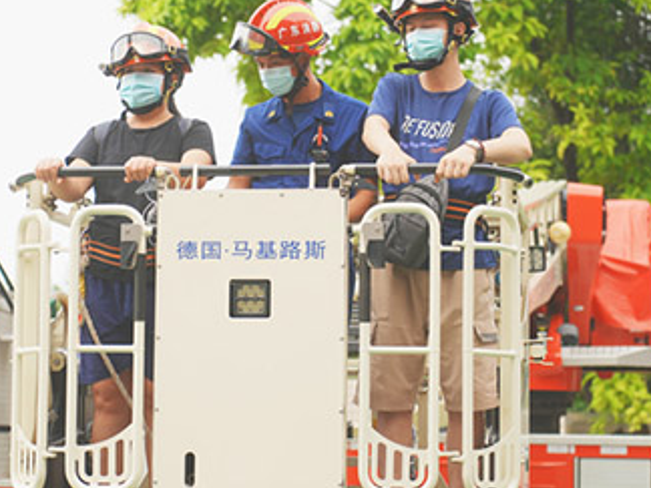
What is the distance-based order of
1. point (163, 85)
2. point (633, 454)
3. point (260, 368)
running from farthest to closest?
point (633, 454) → point (163, 85) → point (260, 368)

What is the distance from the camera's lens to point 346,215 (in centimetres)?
1178

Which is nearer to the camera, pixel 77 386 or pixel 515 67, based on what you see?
pixel 77 386

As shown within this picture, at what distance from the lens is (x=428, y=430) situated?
38.2 feet

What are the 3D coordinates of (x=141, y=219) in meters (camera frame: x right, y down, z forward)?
(-0.72, -0.09, 12.02)

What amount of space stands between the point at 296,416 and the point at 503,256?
1.31 metres

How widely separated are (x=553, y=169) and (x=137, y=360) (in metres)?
27.2

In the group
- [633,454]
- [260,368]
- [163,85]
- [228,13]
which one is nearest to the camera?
[260,368]

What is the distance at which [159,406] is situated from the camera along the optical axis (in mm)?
11684

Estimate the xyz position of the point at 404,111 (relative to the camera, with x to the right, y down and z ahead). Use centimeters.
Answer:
(35, -58, 1339)

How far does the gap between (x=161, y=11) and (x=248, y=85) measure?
1476 mm

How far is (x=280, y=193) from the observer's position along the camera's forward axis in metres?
11.7

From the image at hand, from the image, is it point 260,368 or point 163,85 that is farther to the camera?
point 163,85

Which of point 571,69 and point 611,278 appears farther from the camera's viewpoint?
point 571,69

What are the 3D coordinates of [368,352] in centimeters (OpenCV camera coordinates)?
(16, 41, 1163)

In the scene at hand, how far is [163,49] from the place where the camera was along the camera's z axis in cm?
1416

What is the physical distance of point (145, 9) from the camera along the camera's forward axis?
122 feet

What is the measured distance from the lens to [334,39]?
3399cm

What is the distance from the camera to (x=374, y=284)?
41.4 feet

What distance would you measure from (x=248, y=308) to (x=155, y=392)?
0.48 metres

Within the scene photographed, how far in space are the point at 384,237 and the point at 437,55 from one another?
5.15ft

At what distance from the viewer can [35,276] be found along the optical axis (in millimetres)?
12670

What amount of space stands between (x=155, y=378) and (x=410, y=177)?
140cm
